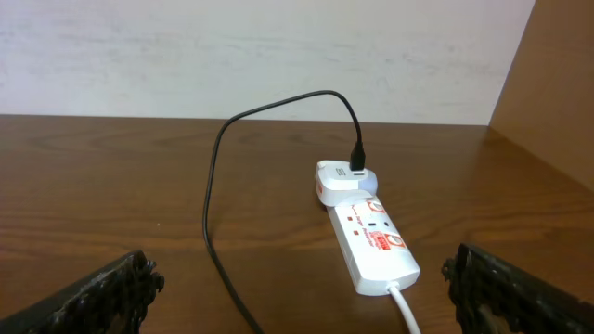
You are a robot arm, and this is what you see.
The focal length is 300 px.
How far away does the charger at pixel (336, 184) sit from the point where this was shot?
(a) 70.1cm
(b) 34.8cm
b
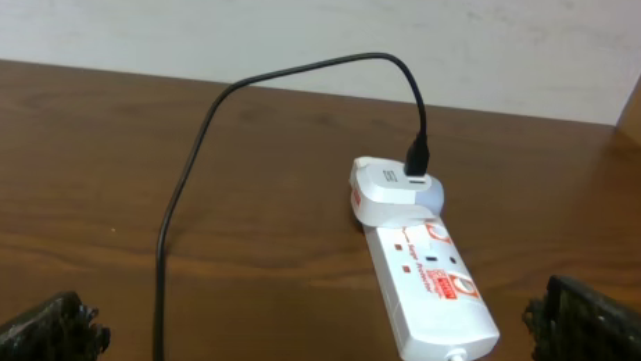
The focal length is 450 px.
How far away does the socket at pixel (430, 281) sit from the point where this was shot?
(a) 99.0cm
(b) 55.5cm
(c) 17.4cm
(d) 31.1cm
d
